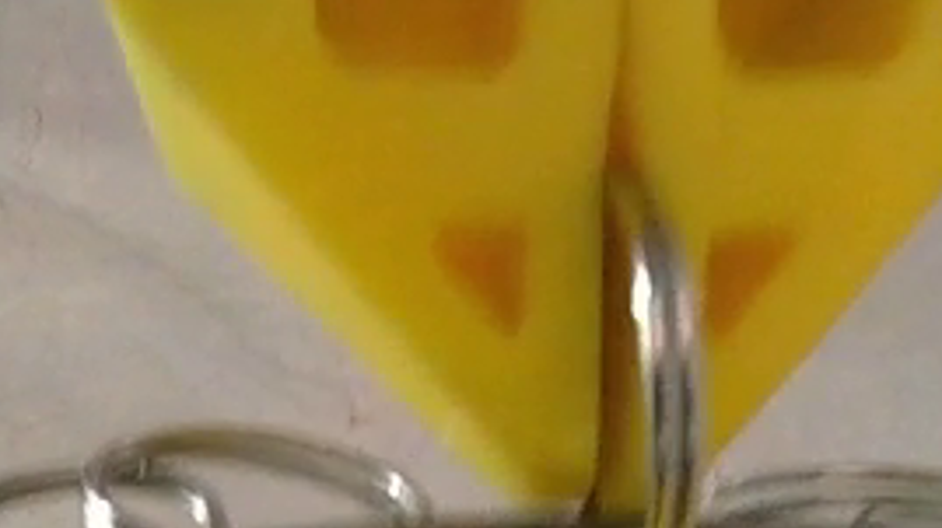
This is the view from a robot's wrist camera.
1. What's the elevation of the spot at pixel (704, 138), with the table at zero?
23.1 cm
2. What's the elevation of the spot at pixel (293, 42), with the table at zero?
23.4 cm
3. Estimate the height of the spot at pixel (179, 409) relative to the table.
0.0 cm
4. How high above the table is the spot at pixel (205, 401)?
0.0 cm
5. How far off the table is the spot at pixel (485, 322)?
22.3 cm
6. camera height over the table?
27.9 cm
